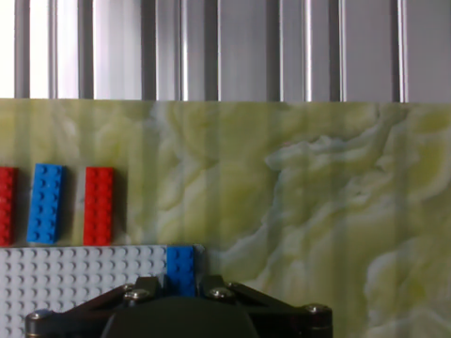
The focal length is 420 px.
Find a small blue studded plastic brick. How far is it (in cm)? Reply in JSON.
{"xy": [179, 253], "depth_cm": 25.6}
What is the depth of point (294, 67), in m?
0.272
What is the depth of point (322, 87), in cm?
27.1
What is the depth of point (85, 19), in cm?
27.1
